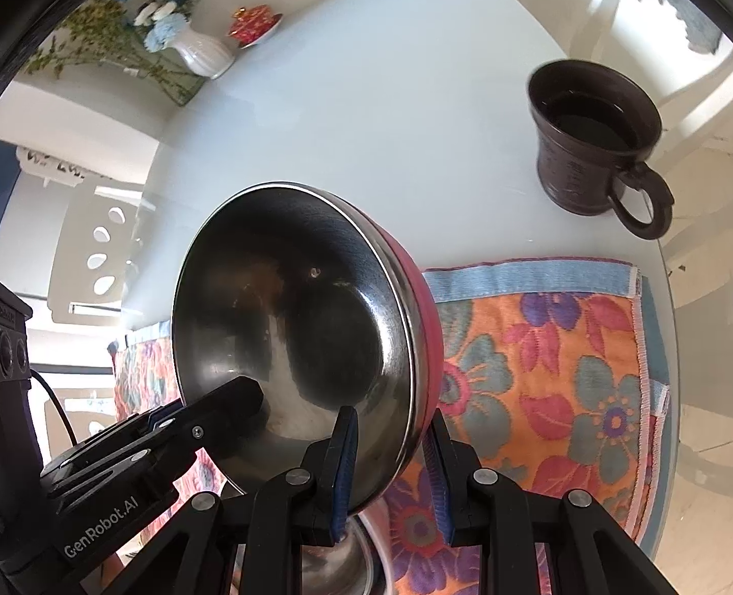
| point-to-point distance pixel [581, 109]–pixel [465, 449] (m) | 0.20 |
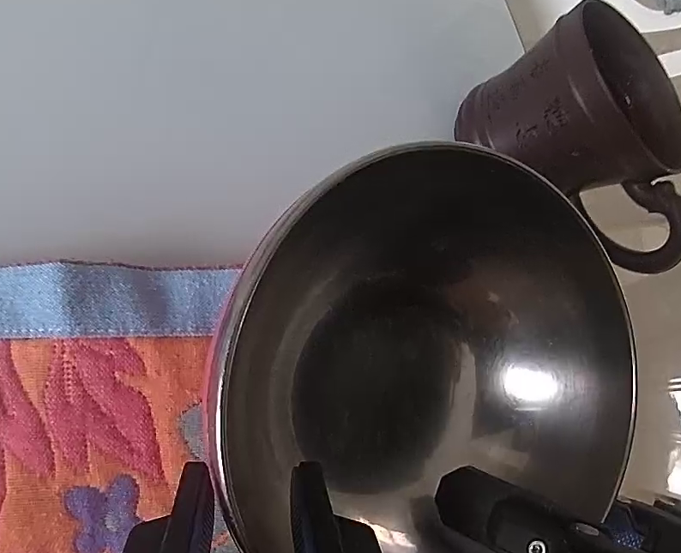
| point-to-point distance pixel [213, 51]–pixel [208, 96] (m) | 0.02 |
